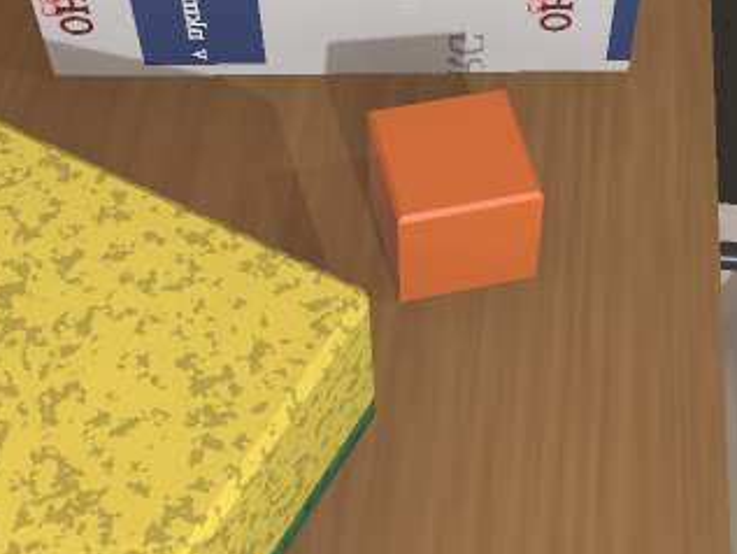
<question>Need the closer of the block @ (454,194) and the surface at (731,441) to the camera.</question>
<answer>The block @ (454,194).</answer>
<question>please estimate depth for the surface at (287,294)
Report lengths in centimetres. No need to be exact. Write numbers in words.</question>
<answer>Twenty-five centimetres.</answer>
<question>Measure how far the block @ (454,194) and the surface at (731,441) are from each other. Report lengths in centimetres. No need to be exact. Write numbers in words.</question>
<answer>Thirty centimetres.</answer>
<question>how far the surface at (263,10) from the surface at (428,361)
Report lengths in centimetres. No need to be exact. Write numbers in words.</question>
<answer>Nine centimetres.</answer>
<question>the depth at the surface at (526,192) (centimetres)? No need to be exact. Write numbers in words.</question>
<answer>Twenty-seven centimetres.</answer>
